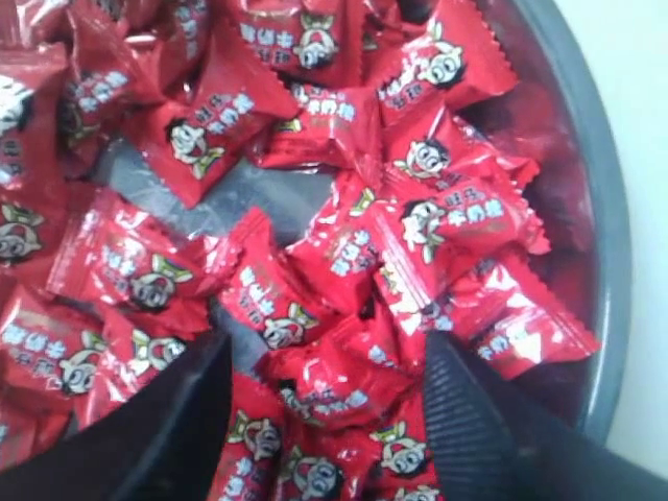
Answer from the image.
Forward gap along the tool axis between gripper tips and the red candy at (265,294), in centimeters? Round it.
2cm
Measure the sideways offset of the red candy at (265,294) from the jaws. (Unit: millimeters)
left 16mm
